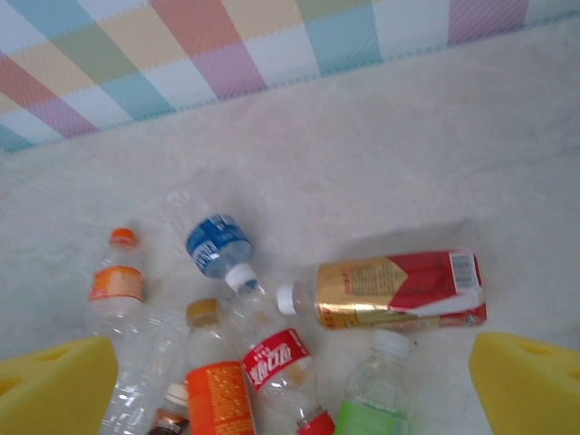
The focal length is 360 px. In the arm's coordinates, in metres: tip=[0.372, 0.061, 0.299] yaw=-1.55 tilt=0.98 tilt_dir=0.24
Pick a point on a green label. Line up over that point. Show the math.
Green label: pixel (359, 419)
Spot straight below the gripper: (382, 389)
Gap right in the picture ≈ -0.019 m
Gap up in the picture ≈ -0.022 m
Picture right, in the arm's axes = (cos(yaw), sin(yaw)) = (cos(-1.55), sin(-1.55)) = (0.021, -1.000)
Picture up, in the arm's axes = (-sin(yaw), cos(yaw)) = (1.000, 0.021)
Move = gap right * picture right + gap up * picture up = -0.019 * (0.021, -1.000) + (-0.022) * (1.000, 0.021) = (-0.022, 0.019) m
Goal = tip + move = (0.372, 0.061) + (-0.022, 0.019) = (0.350, 0.080) m
Length of the move = sqrt((-0.022)^2 + 0.019^2) = 0.029 m
Lined up to begin with (within 0.02 m)? 0.029 >= 0.02, so no
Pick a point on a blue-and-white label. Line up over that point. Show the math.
Blue-and-white label: pixel (218, 231)
Spot straight below the gripper: (382, 389)
Gap right in the picture ≈ -0.156 m
Gap up in the picture ≈ 0.160 m
Picture right, in the arm's axes = (cos(yaw), sin(yaw)) = (cos(-1.55), sin(-1.55)) = (0.021, -1.000)
Picture up, in the arm's axes = (-sin(yaw), cos(yaw)) = (1.000, 0.021)
Move = gap right * picture right + gap up * picture up = -0.156 * (0.021, -1.000) + 0.160 * (1.000, 0.021) = (0.157, 0.159) m
Goal = tip + move = (0.372, 0.061) + (0.157, 0.159) = (0.529, 0.220) m
Length of the move = sqrt(0.157^2 + 0.159^2) = 0.223 m
Lined up to begin with (within 0.02 m)? 0.223 >= 0.02, so no
